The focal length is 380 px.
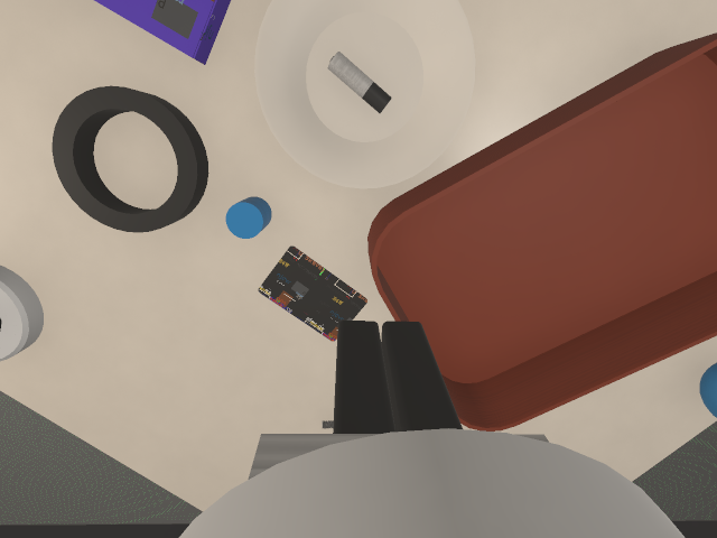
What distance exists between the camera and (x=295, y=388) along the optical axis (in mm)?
375

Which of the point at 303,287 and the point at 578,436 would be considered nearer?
the point at 303,287

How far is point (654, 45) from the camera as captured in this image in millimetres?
290

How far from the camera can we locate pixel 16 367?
361 millimetres

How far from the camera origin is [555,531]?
2.7 centimetres

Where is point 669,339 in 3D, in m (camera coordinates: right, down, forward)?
(0.251, 0.056, 0.307)

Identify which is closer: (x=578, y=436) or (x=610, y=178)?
(x=610, y=178)

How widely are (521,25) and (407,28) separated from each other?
8.6 cm

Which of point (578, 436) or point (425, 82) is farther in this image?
point (578, 436)

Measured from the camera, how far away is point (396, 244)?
330 millimetres

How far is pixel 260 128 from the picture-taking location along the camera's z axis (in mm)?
301

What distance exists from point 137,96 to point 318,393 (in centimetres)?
29.3

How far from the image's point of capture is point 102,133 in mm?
300

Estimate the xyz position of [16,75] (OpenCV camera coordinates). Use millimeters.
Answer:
(-257, -145, 286)

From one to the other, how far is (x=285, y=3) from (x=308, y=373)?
304 millimetres

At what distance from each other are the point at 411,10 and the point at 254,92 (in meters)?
0.129

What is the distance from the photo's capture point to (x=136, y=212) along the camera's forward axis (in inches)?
11.91
